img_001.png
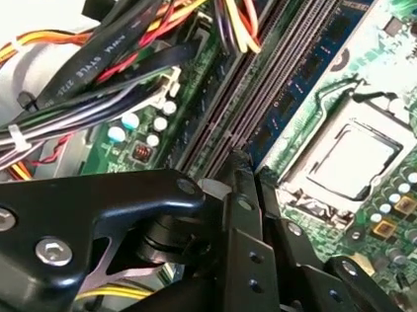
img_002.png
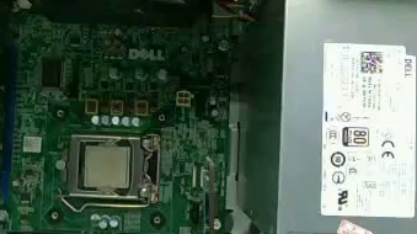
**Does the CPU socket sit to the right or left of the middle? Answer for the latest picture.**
left

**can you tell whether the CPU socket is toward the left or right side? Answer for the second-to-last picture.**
right

